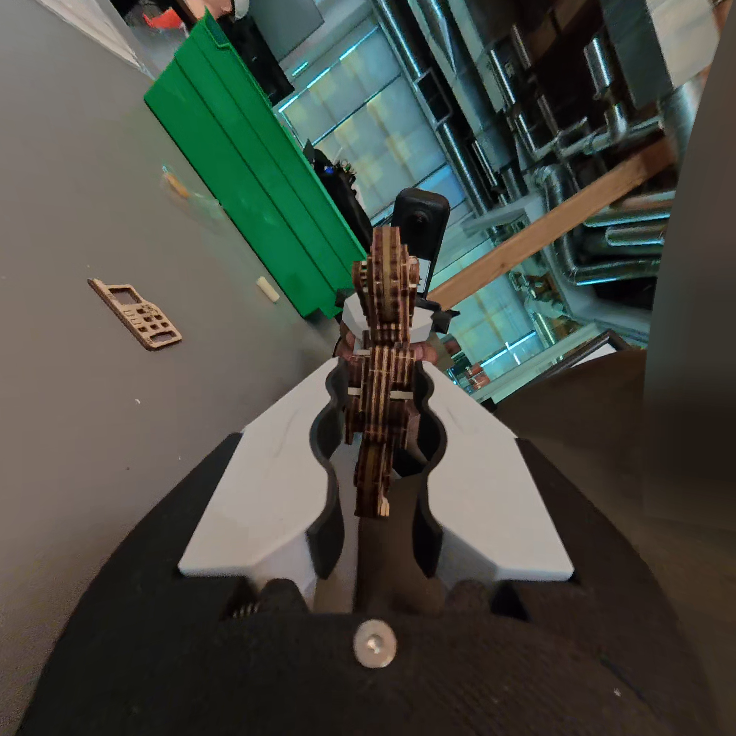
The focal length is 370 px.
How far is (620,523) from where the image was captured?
0.201 m

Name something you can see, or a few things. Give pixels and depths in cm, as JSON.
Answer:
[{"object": "green bin", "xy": [246, 184], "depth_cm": 41.0}, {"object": "wooden model", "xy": [381, 383], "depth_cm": 13.6}, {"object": "grey table", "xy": [38, 383], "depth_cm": 12.3}]

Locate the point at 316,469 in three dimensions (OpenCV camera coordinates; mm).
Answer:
(-12, 23, 82)

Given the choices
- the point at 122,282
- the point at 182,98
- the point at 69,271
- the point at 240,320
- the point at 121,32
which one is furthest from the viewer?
the point at 121,32

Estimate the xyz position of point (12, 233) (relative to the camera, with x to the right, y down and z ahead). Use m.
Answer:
(-0.138, -0.051, 0.152)

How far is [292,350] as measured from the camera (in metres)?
0.355

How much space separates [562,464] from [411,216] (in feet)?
0.738

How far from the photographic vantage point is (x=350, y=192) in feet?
5.237

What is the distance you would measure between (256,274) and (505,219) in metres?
4.604

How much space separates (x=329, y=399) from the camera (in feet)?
0.349

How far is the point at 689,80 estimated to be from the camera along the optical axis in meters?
2.022

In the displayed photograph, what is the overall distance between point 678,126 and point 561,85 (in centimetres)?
178.7

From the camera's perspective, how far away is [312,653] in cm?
4.7

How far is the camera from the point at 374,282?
13.3 centimetres

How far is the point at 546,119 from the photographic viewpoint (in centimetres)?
356.0

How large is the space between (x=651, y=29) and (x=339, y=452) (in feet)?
9.431

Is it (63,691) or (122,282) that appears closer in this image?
(63,691)

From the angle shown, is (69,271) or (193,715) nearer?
(193,715)
